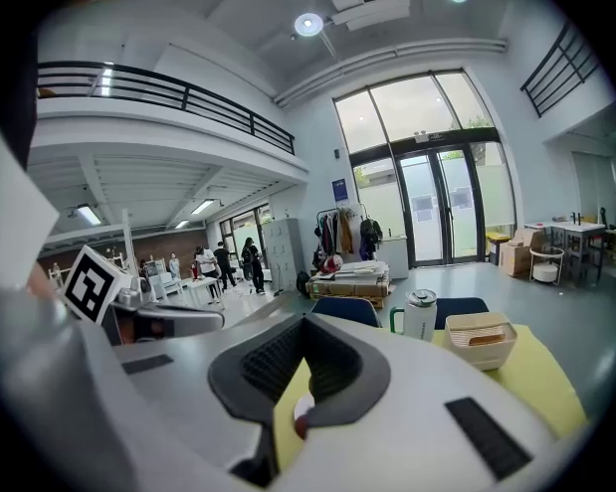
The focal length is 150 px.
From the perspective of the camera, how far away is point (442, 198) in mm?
2379

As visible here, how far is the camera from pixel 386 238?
2862 mm

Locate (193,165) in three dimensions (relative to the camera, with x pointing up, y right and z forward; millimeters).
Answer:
(1387, -1975, 2041)

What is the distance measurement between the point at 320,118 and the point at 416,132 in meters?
2.262

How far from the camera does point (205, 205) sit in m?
3.156

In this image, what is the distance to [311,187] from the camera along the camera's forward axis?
3512 millimetres

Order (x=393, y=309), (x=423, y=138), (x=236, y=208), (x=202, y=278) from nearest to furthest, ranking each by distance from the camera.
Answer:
(x=393, y=309) < (x=423, y=138) < (x=202, y=278) < (x=236, y=208)

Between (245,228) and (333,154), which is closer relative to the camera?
(333,154)

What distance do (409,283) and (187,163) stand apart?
14.176ft

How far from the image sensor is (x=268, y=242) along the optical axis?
3933mm

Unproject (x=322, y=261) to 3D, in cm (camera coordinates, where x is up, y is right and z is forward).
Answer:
(-29.1, 27.2, 272.9)

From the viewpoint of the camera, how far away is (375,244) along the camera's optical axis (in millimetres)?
2687

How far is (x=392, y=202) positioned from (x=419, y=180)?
746 mm

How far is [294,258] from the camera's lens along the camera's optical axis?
3624 mm

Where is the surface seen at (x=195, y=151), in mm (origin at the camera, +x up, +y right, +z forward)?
(1156, -1378, 1406)

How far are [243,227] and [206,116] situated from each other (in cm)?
398.5

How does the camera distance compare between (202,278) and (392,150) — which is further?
(202,278)

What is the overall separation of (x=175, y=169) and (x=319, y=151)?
10.028 feet

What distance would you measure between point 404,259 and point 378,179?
180.4cm

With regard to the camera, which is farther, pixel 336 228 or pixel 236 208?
pixel 236 208

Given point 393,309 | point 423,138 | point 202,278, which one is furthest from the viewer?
point 202,278

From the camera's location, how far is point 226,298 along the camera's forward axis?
3.899 metres

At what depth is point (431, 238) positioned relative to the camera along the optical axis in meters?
2.638
